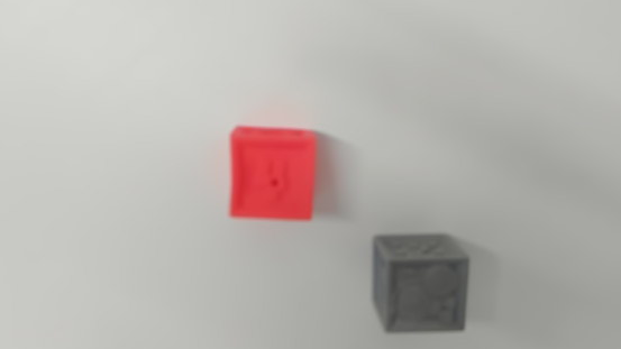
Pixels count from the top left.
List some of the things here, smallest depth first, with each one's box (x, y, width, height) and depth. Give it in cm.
red cube: [230, 127, 87, 93]; 36.0 cm
gray cube: [373, 235, 95, 96]; 37.7 cm

